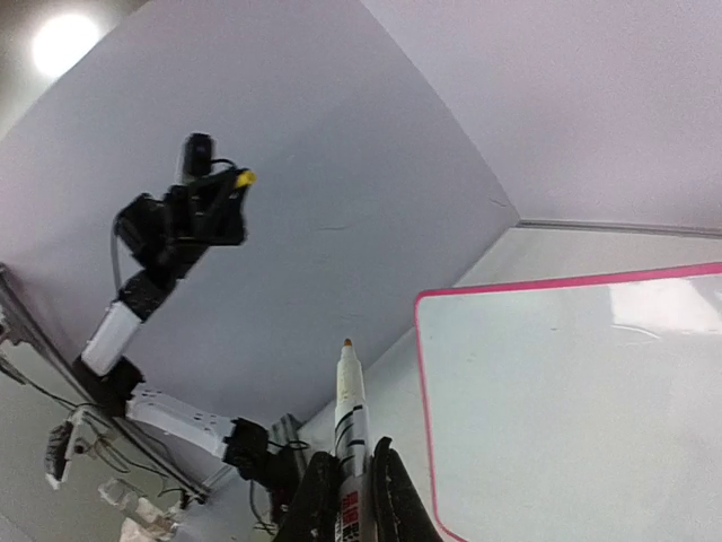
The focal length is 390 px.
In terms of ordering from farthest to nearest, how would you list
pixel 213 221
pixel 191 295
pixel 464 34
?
1. pixel 191 295
2. pixel 464 34
3. pixel 213 221

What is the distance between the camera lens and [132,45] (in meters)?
0.662

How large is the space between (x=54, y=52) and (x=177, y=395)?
3.905 ft

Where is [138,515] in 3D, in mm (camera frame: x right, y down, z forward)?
(-510, 577, 701)

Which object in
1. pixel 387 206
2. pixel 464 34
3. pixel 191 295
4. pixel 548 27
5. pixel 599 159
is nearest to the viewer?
pixel 548 27

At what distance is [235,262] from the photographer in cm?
79.2

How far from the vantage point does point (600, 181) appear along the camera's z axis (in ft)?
1.979

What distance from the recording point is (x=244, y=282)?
80.2 cm

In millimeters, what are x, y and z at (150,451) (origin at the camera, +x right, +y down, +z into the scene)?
(-469, 415, 754)

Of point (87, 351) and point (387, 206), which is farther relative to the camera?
point (387, 206)

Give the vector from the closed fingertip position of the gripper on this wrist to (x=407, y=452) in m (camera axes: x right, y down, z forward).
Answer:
(0.084, 0.230, 0.467)

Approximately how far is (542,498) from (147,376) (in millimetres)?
798

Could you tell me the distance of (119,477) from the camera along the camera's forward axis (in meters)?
0.763

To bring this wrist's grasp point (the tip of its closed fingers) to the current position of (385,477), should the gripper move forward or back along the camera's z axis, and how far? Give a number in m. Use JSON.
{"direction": "back", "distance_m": 0.018}

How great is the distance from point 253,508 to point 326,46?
1.007 metres

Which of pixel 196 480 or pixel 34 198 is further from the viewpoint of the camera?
pixel 196 480

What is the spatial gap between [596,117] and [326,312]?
66.4 centimetres

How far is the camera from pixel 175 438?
2.608ft

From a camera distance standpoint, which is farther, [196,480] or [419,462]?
[196,480]

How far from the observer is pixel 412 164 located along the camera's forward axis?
0.874 meters

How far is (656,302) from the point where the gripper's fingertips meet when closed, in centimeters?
19.1

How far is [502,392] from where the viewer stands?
0.951 feet

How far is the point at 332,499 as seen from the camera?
0.077 metres

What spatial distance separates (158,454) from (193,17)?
100.5 cm

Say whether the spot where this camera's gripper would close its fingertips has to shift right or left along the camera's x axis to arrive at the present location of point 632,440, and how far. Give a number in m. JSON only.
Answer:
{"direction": "right", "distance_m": 0.174}

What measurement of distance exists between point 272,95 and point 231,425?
66.8 cm

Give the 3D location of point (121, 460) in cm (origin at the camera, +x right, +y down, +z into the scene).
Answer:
(-57.0, 46.2, 76.4)
